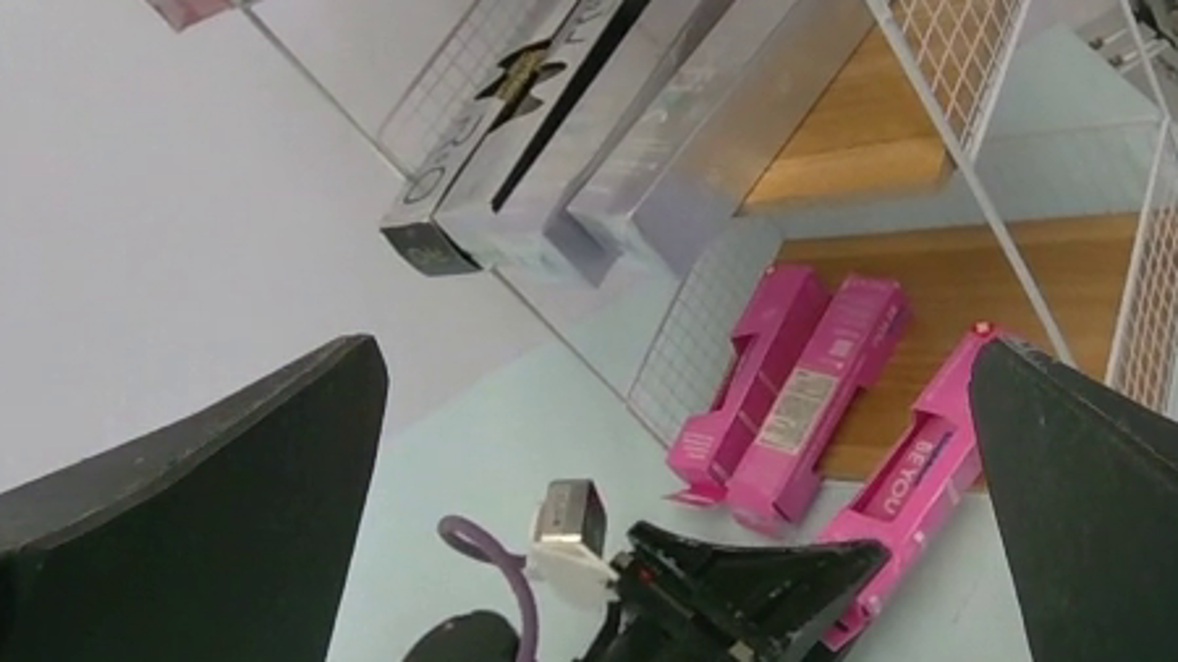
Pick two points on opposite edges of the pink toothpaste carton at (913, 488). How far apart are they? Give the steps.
Physical size: about 3.9 cm
Edges: (882, 466), (948, 513)
Size in pixels = sqrt((948 - 882)^2 + (513 - 466)^2) = 81 px
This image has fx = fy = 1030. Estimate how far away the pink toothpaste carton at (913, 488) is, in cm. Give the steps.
Distance = focal length * physical size / size in pixels = 1030 * 3.9 / 81 = 49.6 cm
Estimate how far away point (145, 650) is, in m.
0.086
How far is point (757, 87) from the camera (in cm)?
40.6
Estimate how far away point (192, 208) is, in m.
0.761
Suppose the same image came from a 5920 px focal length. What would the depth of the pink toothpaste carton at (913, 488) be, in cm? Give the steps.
Distance = focal length * physical size / size in pixels = 5920 * 3.9 / 81 = 285.0 cm
